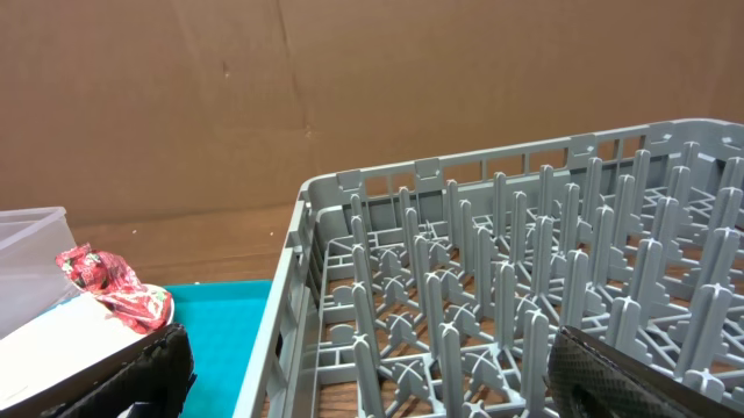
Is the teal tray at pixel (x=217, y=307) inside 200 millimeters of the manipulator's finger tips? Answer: nope
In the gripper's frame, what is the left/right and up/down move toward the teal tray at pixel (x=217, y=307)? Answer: left: 170 millimeters, down: 204 millimeters
